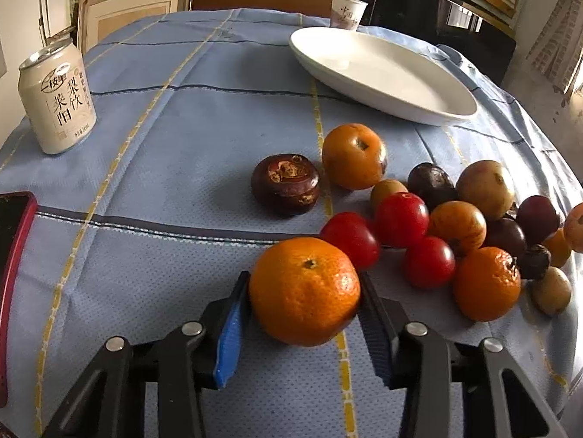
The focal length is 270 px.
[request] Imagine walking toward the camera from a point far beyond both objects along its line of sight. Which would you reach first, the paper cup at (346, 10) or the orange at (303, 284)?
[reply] the paper cup
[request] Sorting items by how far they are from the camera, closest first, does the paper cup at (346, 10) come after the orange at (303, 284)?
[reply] yes
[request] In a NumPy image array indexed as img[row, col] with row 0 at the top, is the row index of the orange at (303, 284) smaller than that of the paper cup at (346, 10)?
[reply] no
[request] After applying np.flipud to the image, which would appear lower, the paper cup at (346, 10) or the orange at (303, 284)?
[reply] the paper cup
